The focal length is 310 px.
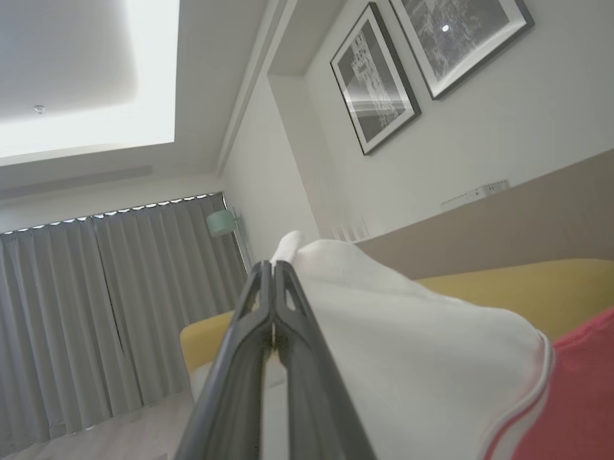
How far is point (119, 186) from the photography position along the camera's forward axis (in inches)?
131.46

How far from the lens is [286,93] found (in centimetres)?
212.8

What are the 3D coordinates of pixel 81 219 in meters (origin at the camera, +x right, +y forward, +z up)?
(-2.432, 3.097, 0.122)

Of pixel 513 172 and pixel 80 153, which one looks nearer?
pixel 513 172

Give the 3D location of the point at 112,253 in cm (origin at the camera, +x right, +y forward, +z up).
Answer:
(-210.7, 314.4, -24.9)

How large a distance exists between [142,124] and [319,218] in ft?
5.911

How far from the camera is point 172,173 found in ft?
11.662

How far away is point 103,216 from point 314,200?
258.8cm

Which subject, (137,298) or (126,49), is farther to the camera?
(137,298)

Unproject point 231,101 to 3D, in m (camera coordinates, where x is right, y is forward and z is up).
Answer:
(-0.653, 2.669, 1.106)

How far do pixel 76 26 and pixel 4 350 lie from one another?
2.926 metres

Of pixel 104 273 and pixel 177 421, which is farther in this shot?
pixel 104 273

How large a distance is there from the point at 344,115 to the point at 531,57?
3.312 feet

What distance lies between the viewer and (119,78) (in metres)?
2.026

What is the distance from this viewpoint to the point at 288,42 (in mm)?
1899

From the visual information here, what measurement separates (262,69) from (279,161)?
2.060ft

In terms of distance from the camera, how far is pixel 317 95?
6.994 ft

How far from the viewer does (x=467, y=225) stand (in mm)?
1108

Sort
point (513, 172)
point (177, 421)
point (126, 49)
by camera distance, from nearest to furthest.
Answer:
1. point (513, 172)
2. point (126, 49)
3. point (177, 421)

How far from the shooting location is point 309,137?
210.9 centimetres

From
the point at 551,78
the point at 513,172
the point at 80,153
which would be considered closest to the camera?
the point at 551,78

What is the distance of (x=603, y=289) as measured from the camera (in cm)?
63.7

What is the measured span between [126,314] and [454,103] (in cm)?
332.3
